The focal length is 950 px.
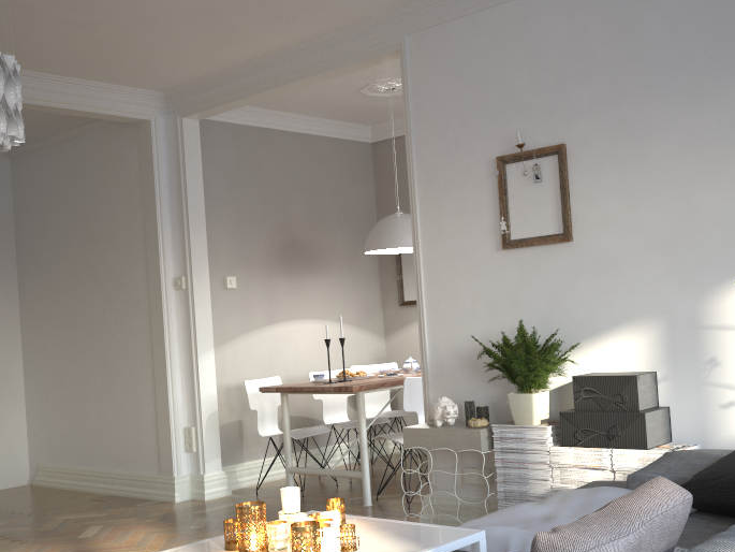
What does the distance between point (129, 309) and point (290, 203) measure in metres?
1.52

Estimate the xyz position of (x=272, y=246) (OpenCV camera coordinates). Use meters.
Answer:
(-0.73, -0.22, 7.29)

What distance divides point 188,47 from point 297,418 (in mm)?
3035

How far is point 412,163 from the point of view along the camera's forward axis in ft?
17.0

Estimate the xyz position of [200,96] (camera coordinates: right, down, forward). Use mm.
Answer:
(-1111, -1192, 6373)

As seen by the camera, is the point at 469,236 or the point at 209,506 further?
the point at 209,506

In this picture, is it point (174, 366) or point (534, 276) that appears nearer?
point (534, 276)

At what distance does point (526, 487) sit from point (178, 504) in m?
2.82

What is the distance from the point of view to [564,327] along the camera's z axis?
15.0 feet

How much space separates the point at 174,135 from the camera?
6622 mm

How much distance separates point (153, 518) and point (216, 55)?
2.87 meters

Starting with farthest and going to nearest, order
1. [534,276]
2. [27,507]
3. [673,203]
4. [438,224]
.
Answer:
[27,507]
[438,224]
[534,276]
[673,203]

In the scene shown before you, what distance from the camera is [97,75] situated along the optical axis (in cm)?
603

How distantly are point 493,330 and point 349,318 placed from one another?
10.2 feet

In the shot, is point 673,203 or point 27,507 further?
point 27,507

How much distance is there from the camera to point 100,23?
505 cm

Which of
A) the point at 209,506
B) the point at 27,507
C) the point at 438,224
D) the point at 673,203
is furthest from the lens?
the point at 27,507

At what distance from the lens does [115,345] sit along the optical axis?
692 cm

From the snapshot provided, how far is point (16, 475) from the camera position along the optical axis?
25.2 feet

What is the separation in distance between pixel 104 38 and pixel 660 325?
3328 millimetres

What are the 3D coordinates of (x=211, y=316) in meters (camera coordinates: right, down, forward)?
(-1.11, 0.29, 6.81)

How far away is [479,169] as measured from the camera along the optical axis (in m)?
4.91

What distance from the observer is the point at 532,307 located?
4.69 metres
